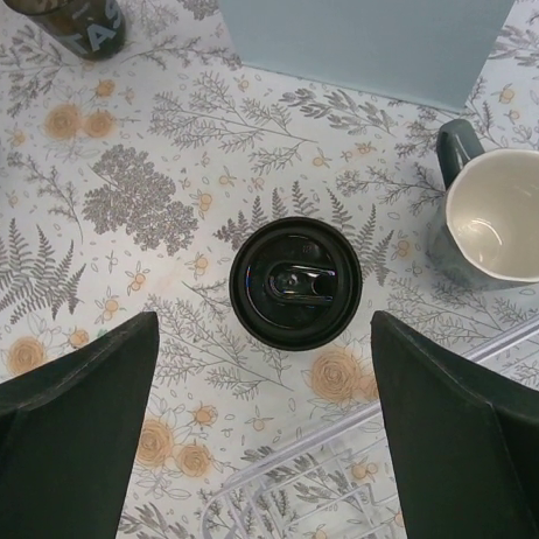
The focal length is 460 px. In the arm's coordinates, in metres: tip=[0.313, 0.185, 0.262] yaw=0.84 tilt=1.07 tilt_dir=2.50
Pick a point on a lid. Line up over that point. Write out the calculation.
Lid: at (296, 281)
Spot straight below the gripper: (306, 337)
Error right in the picture ≈ -0.006 m
Error up in the picture ≈ 0.035 m
Picture right, in the arm's axes = (cos(yaw), sin(yaw)) = (cos(0.84), sin(0.84)) = (0.667, 0.745)
Picture up, in the arm's axes = (-sin(yaw), cos(yaw)) = (-0.745, 0.667)
Move = error right * picture right + error up * picture up = -0.006 * (0.667, 0.745) + 0.035 * (-0.745, 0.667) = (-0.030, 0.019) m
Target = tip + move = (0.313, 0.185) + (-0.030, 0.019) = (0.283, 0.204) m
Length of the move = sqrt((-0.030)^2 + 0.019^2) = 0.036 m
Lined up before the move (within 0.02 m)? 0.036 >= 0.02, so no
